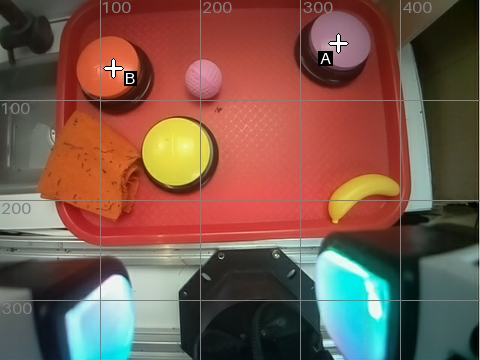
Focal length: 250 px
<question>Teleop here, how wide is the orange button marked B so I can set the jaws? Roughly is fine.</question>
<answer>Looks like 7 centimeters.</answer>
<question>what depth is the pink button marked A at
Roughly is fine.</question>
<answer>Looks like 26 centimeters.</answer>
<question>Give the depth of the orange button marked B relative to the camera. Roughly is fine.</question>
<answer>Its depth is about 25 centimeters.</answer>
